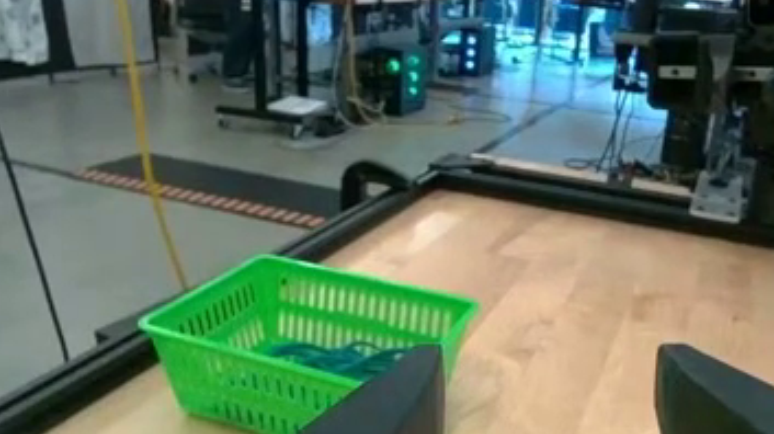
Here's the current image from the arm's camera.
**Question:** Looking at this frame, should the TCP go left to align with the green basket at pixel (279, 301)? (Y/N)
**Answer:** Y

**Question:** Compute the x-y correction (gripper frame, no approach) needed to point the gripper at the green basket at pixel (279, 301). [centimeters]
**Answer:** left 14.5 cm and down 12.1 cm

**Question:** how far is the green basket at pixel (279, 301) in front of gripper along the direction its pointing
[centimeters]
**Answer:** 32.2 cm

